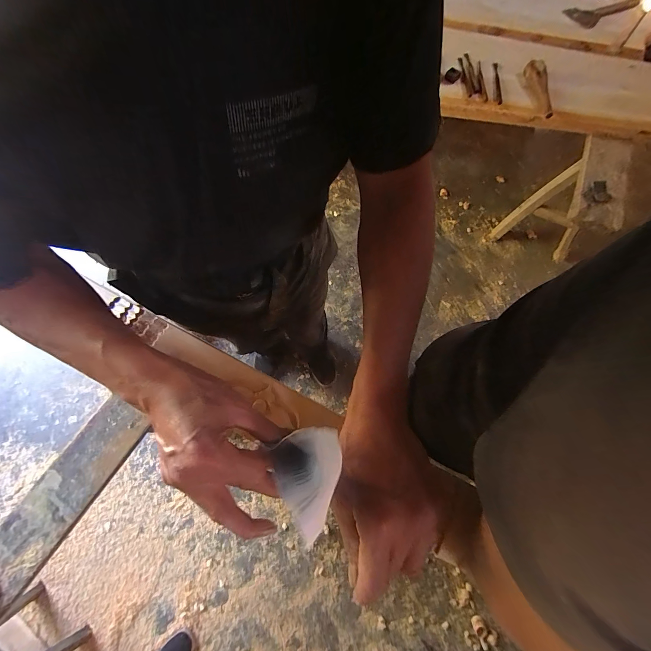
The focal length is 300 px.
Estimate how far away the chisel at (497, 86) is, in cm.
123.4
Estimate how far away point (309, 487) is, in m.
0.202
